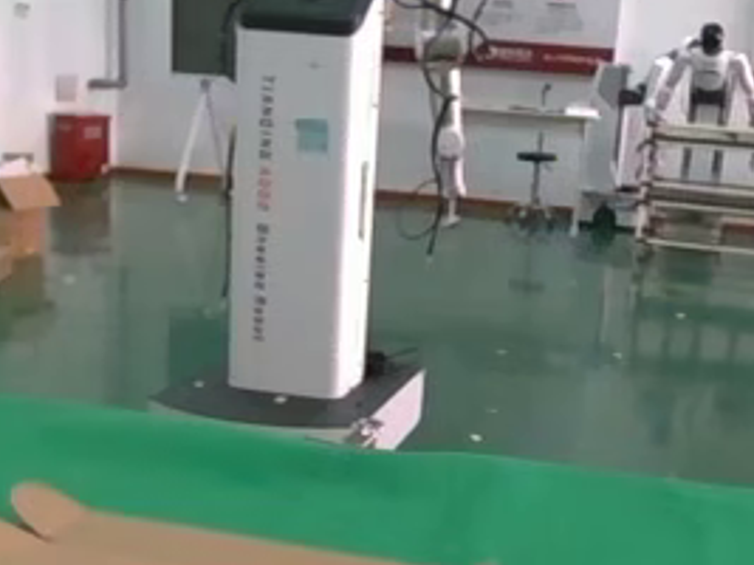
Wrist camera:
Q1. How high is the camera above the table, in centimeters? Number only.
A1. 28.9

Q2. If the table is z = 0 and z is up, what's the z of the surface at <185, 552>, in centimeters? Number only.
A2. 0.0

